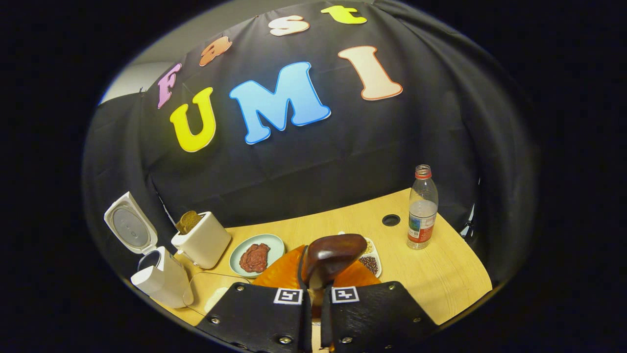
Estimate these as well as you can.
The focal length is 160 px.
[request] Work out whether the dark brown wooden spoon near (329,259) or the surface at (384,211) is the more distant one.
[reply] surface at (384,211)
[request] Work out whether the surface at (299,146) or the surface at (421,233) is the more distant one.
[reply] surface at (299,146)
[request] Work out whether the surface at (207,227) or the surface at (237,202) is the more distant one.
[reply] surface at (237,202)
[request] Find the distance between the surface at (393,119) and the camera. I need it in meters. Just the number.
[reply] 0.494
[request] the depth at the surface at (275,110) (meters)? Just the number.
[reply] 0.518
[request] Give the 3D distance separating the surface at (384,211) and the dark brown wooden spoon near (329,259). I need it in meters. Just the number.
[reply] 0.485
